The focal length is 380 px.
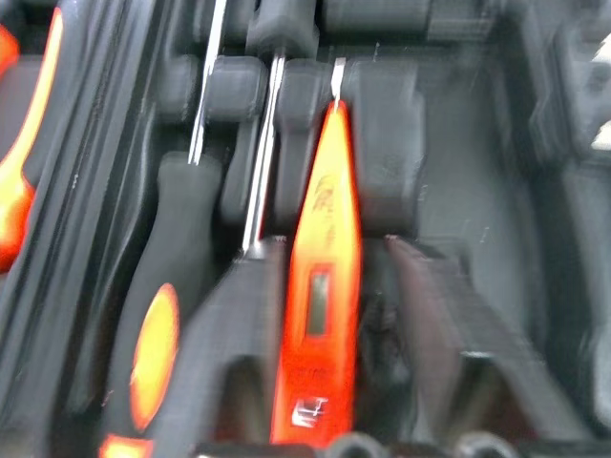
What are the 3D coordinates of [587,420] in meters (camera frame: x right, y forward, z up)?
(0.063, 0.083, -0.042)

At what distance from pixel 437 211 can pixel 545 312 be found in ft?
0.134

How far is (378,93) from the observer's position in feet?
0.353

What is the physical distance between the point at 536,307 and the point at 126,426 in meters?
0.110

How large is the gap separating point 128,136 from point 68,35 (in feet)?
0.150

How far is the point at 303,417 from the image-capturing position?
0.083 metres

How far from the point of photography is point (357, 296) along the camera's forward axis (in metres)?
0.094

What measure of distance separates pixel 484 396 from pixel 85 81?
128mm

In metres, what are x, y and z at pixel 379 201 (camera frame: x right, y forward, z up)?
(0.019, 0.099, 0.008)

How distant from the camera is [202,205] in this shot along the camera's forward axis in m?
0.100

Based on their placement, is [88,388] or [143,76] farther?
[143,76]

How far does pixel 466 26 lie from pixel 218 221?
0.101 meters

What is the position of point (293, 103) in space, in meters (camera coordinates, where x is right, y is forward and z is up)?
(-0.004, 0.108, 0.037)

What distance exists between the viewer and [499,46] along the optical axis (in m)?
0.119

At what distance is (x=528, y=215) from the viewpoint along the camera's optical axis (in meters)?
0.111

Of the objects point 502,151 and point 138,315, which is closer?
point 138,315

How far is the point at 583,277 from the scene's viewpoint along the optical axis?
91 millimetres

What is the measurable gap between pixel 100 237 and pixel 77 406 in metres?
0.040

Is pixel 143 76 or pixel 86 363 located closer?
pixel 86 363

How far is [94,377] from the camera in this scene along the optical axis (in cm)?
8.9

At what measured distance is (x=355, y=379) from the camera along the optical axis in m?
0.094
